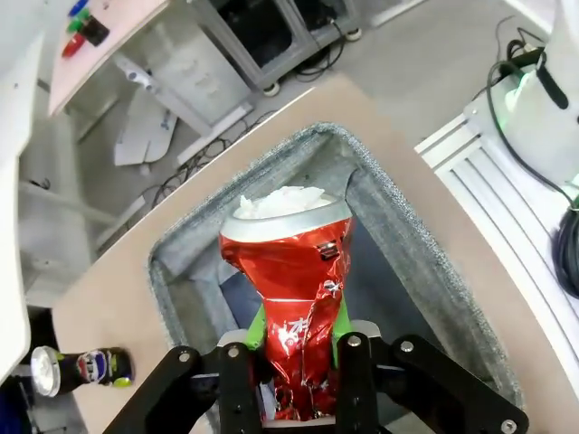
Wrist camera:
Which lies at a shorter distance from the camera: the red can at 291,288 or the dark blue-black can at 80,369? The red can
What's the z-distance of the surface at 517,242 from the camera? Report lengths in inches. Approx. 14.3 in
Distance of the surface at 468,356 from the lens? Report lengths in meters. Approx. 0.229 m
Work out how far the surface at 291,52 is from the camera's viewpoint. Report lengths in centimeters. Approx. 133.9 cm
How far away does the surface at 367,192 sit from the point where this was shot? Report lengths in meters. Approx. 0.302 m
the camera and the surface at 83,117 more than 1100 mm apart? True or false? True
